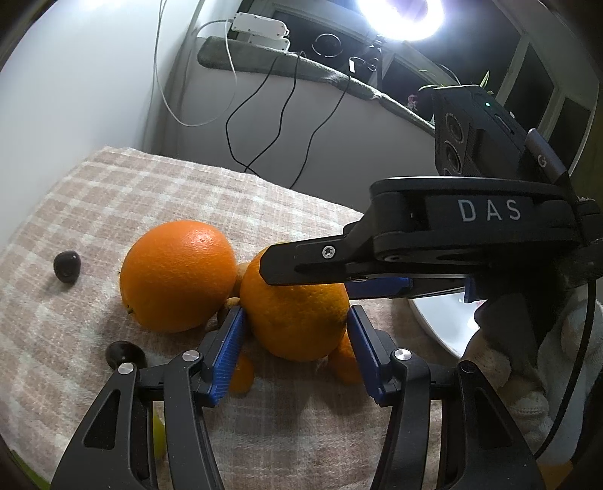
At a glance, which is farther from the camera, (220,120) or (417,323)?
(220,120)

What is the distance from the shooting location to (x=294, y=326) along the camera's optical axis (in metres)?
0.10

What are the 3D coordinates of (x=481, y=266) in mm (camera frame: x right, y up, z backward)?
(69, -6, -66)

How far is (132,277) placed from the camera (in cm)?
9.6

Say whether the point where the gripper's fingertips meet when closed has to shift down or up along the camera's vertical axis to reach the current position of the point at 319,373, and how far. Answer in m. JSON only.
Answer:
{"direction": "down", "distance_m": 0.050}

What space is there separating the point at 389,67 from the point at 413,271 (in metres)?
1.40

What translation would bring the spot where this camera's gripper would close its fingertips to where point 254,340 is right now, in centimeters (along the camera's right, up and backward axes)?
(-2.9, -2.6, -1.6)

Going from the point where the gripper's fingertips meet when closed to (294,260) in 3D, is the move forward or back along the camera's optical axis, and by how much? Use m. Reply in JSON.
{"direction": "back", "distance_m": 0.036}

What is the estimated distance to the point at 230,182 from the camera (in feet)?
0.87

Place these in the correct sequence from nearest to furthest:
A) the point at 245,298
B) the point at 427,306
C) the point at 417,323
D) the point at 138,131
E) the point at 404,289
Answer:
the point at 245,298, the point at 404,289, the point at 417,323, the point at 427,306, the point at 138,131

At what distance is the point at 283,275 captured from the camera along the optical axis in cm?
9.7

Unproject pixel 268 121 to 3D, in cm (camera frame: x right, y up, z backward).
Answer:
(-6.4, 29.3, -46.5)

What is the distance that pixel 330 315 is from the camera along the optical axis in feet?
0.35

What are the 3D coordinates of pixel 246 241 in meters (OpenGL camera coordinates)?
(-0.047, 0.008, -0.210)

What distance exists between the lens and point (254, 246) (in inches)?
8.26

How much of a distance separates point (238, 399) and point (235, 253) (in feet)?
0.40

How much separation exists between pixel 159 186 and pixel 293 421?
0.826 ft

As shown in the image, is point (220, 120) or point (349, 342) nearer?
point (349, 342)

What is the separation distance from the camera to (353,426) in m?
0.12

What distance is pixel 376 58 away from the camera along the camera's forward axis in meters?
0.46

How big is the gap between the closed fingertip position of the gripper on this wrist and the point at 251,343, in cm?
4.3

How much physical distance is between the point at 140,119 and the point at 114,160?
0.679 feet

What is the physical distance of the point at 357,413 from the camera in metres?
0.13

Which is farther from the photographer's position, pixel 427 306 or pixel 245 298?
pixel 427 306

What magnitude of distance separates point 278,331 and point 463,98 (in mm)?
149

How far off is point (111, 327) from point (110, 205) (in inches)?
5.09

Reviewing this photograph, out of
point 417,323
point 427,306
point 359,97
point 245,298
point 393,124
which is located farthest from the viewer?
point 393,124
